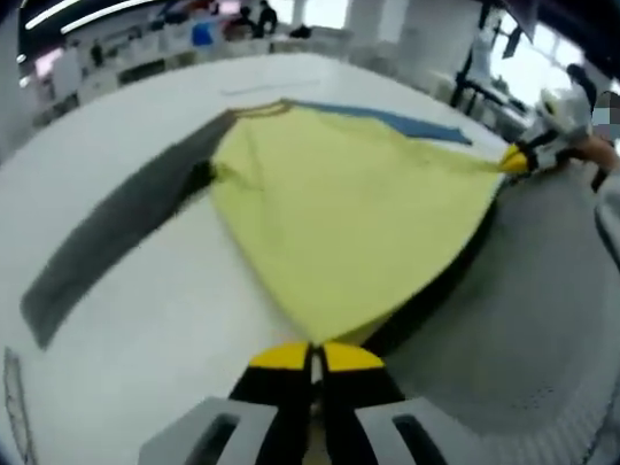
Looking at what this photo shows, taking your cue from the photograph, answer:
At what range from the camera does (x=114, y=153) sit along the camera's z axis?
12.23 inches

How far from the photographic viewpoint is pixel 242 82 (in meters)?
0.59

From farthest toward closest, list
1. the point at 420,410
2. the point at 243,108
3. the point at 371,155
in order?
the point at 243,108 > the point at 371,155 > the point at 420,410

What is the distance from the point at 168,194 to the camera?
0.25 metres

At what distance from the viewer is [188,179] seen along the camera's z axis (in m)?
0.27

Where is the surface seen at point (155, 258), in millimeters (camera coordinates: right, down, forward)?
(-144, 23, 194)

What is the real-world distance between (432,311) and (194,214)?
0.25 metres

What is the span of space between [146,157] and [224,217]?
20.4 cm

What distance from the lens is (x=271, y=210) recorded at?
9.41 inches

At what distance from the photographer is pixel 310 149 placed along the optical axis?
1.096 feet

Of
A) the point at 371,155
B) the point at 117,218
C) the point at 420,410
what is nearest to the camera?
the point at 420,410

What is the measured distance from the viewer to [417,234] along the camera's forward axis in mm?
222

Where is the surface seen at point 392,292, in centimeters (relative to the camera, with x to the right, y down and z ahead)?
(6.2, 4.5, 17.5)

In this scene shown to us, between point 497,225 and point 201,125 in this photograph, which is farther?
point 201,125

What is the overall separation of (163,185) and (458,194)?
0.38 meters

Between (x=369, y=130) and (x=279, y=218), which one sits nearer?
(x=279, y=218)

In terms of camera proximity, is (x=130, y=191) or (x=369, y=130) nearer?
(x=130, y=191)

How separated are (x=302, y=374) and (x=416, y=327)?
0.13 metres

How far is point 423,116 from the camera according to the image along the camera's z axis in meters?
0.55

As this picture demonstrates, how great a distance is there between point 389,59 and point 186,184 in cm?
383.5

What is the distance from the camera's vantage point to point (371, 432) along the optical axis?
4.7cm

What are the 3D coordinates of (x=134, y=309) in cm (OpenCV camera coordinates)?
(-14.8, 6.3, 15.9)

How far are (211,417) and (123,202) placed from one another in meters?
0.29
